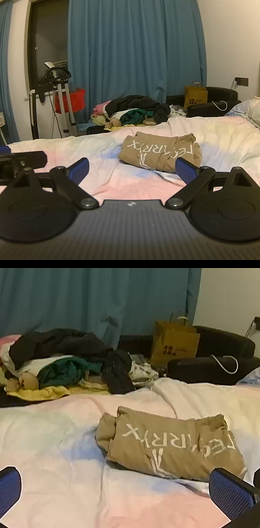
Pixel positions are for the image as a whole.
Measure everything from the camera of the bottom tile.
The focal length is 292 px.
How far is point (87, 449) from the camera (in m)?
0.608
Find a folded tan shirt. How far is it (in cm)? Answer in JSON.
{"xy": [172, 444], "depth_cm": 55.6}
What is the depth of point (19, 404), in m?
1.202
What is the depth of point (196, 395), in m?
0.880
